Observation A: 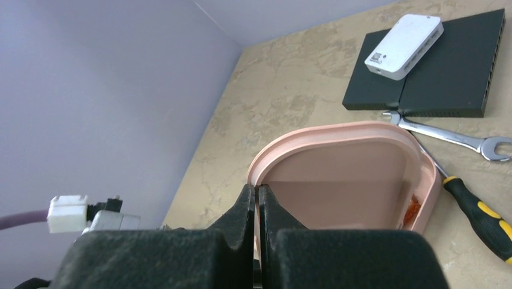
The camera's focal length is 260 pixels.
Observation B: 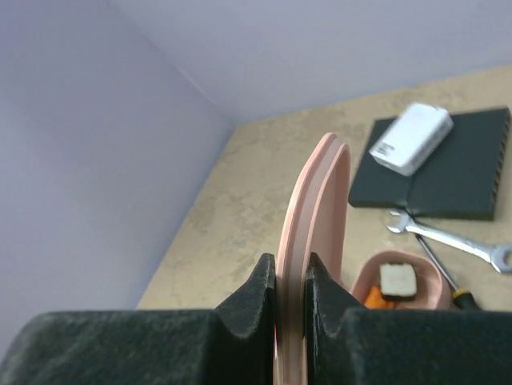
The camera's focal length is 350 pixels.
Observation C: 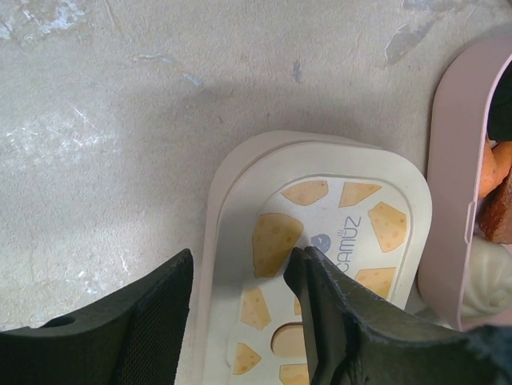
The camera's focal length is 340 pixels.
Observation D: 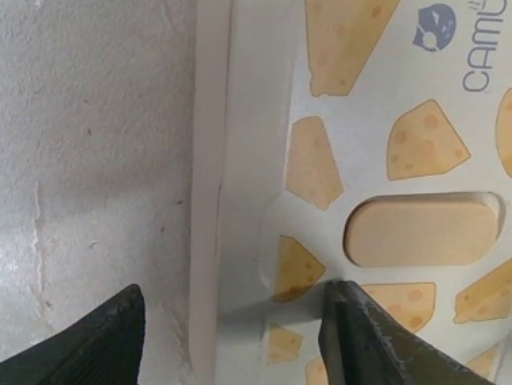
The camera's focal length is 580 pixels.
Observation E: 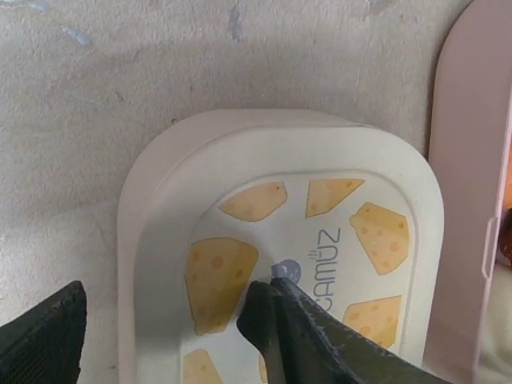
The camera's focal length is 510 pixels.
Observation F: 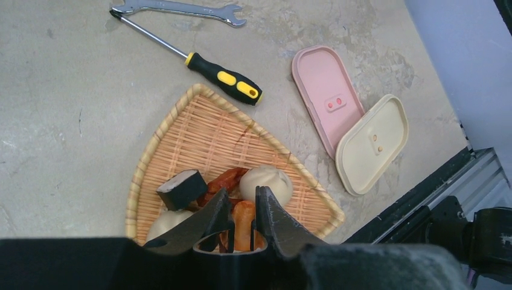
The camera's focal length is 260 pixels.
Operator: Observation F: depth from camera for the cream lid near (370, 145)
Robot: 403 millimetres.
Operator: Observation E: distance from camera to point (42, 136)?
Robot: 158 millimetres.
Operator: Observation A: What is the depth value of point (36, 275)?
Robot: 603 millimetres.
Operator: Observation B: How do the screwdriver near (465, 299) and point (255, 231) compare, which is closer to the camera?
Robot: The screwdriver near (465, 299).
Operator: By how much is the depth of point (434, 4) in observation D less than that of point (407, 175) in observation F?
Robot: 325 millimetres.
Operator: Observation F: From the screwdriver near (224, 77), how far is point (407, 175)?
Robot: 355 millimetres.
